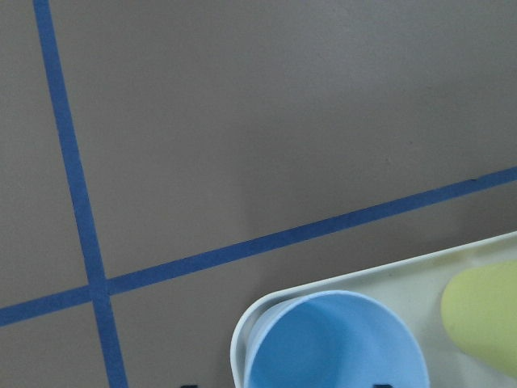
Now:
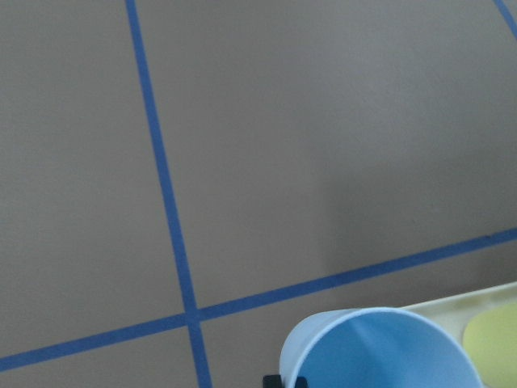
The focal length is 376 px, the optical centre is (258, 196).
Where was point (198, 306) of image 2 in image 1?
[107, 276]
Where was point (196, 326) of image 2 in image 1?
[105, 301]
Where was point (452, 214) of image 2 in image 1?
[435, 152]
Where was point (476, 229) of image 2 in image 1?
[461, 170]
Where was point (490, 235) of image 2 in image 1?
[478, 177]
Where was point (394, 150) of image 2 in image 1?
[367, 71]
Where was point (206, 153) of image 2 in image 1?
[117, 69]
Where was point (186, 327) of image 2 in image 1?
[90, 304]
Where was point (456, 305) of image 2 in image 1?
[436, 264]
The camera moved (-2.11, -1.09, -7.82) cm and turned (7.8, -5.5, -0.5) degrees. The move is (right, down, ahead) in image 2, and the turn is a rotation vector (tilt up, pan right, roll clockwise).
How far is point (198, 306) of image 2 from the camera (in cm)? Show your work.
Same point in image 1: (107, 276)
Lens distortion: small
Corrected for the turn = (107, 276) rotated by (-7.8, 5.5, 0.5) degrees = (142, 327)
Shift in x = 142 - 198 = -56 px
Pixels from centre = 142 - 258 = -116 px
Depth = (focal length × move right - pixels from centre × move ahead) / shift = (376 × (-2.11) - (-116) × (-7.82)) / (-56) = (-793.36 - 907.12) / (-56) = -1700.48 / (-56) = 30.4 cm
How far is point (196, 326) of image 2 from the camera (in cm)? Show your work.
Same point in image 1: (105, 301)
Lens distortion: small
Corrected for the turn = (105, 301) rotated by (-7.8, 5.5, 0.5) degrees = (138, 353)
Shift in x = 138 - 196 = -58 px
Pixels from centre = 138 - 258 = -120 px
Depth = (focal length × move right - pixels from centre × move ahead) / shift = (376 × (-2.11) - (-120) × (-7.82)) / (-58) = (-793.36 - 938.4) / (-58) = -1731.76 / (-58) = 29.9 cm
